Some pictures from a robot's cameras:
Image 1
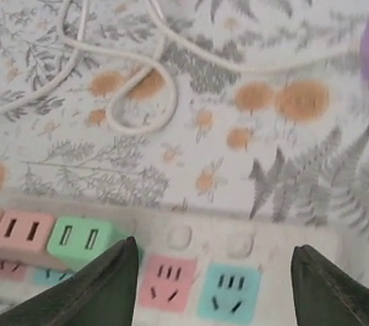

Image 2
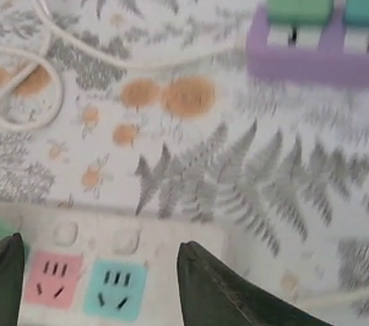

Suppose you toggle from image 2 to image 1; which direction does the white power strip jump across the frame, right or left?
right
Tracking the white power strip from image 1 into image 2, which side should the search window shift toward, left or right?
left
